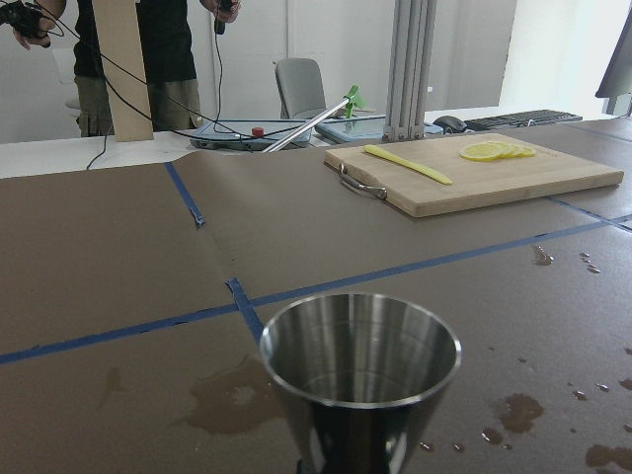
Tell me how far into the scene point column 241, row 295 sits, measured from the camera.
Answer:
0.353 meters
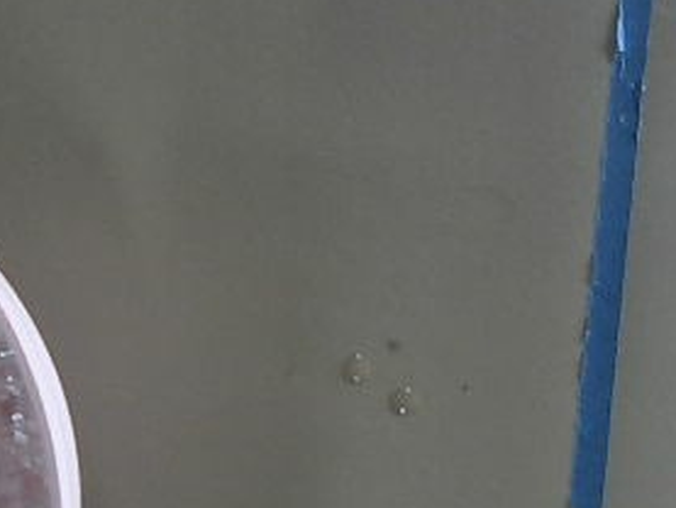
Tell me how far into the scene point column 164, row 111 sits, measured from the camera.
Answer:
0.347 meters
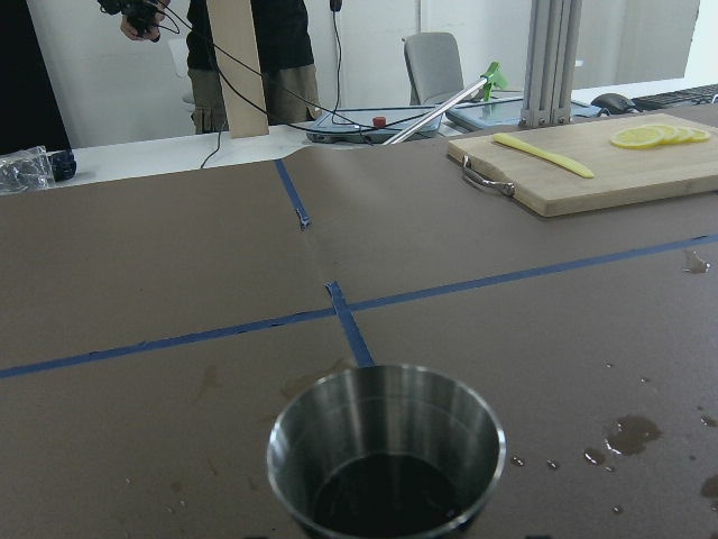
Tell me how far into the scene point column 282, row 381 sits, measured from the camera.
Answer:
0.305 meters
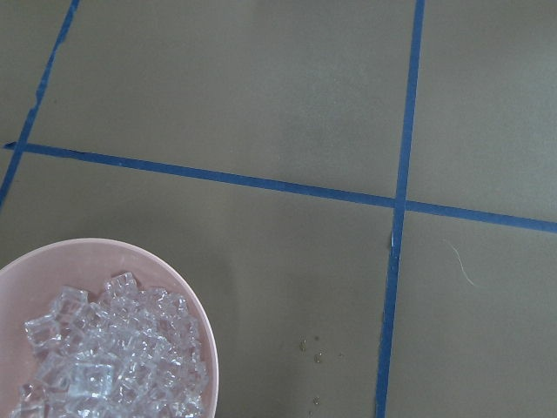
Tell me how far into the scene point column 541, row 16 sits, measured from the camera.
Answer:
0.455 meters
